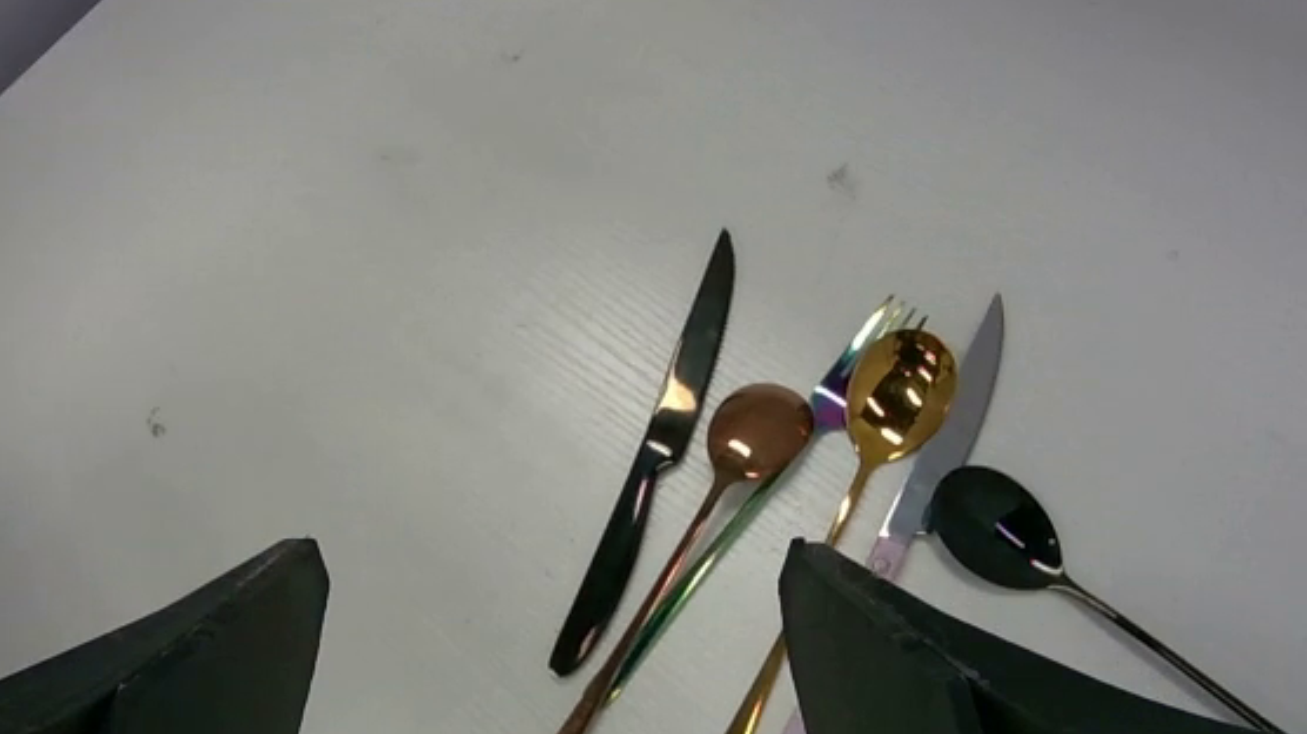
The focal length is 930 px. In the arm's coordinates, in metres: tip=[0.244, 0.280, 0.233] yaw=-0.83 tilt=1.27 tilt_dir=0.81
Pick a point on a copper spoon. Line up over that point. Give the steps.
Copper spoon: pixel (758, 431)
Spot straight below the gripper: (678, 721)
Error right in the picture ≈ 0.040 m
Error up in the picture ≈ 0.113 m
Picture right, in the arm's axes = (cos(yaw), sin(yaw)) = (cos(-0.83), sin(-0.83)) = (0.675, -0.738)
Picture up, in the arm's axes = (-sin(yaw), cos(yaw)) = (0.738, 0.675)
Move = error right × picture right + error up × picture up = 0.040 × (0.675, -0.738) + 0.113 × (0.738, 0.675) = (0.110, 0.047) m
Goal = tip + move = (0.244, 0.280) + (0.110, 0.047) = (0.354, 0.327) m
Distance to move = √(0.110² + 0.047²) = 0.120 m
Lined up to begin with (within 0.02 m)? 0.120 ≥ 0.02, so no
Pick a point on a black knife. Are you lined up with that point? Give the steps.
Black knife: pixel (661, 448)
Spot straight below the gripper: (678, 721)
Error right in the picture ≈ -0.001 m
Error up in the picture ≈ 0.112 m
Picture right, in the arm's axes = (cos(yaw), sin(yaw)) = (cos(-0.83), sin(-0.83)) = (0.675, -0.738)
Picture up, in the arm's axes = (-sin(yaw), cos(yaw)) = (0.738, 0.675)
Move = error right × picture right + error up × picture up = -0.001 × (0.675, -0.738) + 0.112 × (0.738, 0.675) = (0.082, 0.076) m
Goal = tip + move = (0.244, 0.280) + (0.082, 0.076) = (0.326, 0.356) m
Distance to move = √(0.082² + 0.076²) = 0.112 m
Lined up (within 0.02 m)? 0.112 ≥ 0.02, so no
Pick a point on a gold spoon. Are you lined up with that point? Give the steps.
Gold spoon: pixel (899, 389)
Spot straight below the gripper: (678, 721)
Error right in the picture ≈ 0.096 m
Error up in the picture ≈ 0.122 m
Picture right, in the arm's axes = (cos(yaw), sin(yaw)) = (cos(-0.83), sin(-0.83)) = (0.675, -0.738)
Picture up, in the arm's axes = (-sin(yaw), cos(yaw)) = (0.738, 0.675)
Move = error right × picture right + error up × picture up = 0.096 × (0.675, -0.738) + 0.122 × (0.738, 0.675) = (0.155, 0.012) m
Goal = tip + move = (0.244, 0.280) + (0.155, 0.012) = (0.399, 0.292) m
Distance to move = √(0.155² + 0.012²) = 0.155 m
Lined up (within 0.02 m)? 0.155 ≥ 0.02, so no
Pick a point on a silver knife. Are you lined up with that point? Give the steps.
Silver knife: pixel (960, 401)
Spot straight below the gripper: (678, 721)
Error right in the picture ≈ 0.122 m
Error up in the picture ≈ 0.123 m
Picture right, in the arm's axes = (cos(yaw), sin(yaw)) = (cos(-0.83), sin(-0.83)) = (0.675, -0.738)
Picture up, in the arm's axes = (-sin(yaw), cos(yaw)) = (0.738, 0.675)
Move = error right × picture right + error up × picture up = 0.122 × (0.675, -0.738) + 0.123 × (0.738, 0.675) = (0.173, -0.007) m
Goal = tip + move = (0.244, 0.280) + (0.173, -0.007) = (0.417, 0.273) m
Distance to move = √(0.173² + (-0.007)²) = 0.173 m
Lined up (within 0.02 m)? 0.173 ≥ 0.02, so no
